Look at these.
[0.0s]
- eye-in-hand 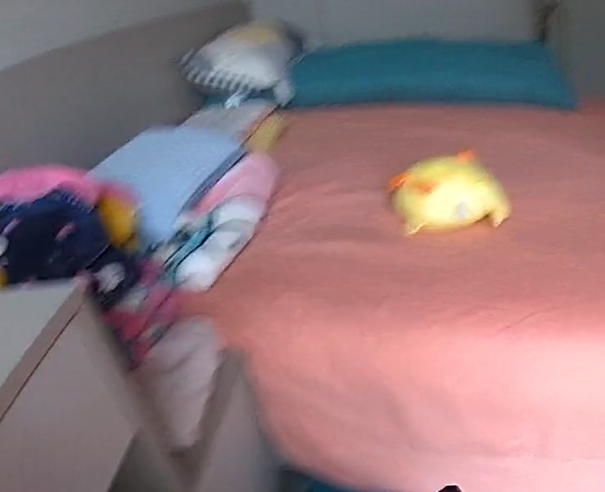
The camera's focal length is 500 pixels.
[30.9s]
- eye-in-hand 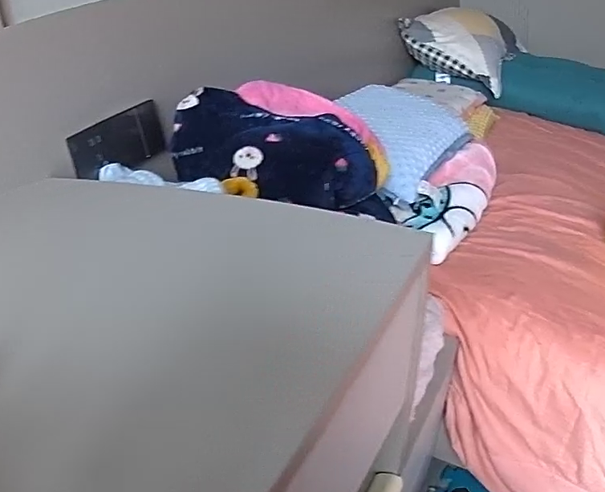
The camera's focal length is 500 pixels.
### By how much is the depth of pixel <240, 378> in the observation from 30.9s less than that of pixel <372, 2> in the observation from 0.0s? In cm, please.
230.0 cm

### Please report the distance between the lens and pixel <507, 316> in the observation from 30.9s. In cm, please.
~71.3 cm

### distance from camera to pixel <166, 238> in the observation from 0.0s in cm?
~83.9 cm

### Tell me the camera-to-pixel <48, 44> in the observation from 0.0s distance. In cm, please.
~101.9 cm

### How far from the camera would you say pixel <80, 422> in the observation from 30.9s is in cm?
~23.3 cm

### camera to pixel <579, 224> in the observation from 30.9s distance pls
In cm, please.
~94.6 cm

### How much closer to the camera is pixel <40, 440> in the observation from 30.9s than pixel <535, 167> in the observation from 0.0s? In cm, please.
92.7 cm

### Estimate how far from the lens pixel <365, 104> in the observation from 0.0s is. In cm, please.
~176.8 cm

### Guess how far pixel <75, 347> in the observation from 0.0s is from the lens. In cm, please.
~37.2 cm

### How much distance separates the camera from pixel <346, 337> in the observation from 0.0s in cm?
~73.4 cm

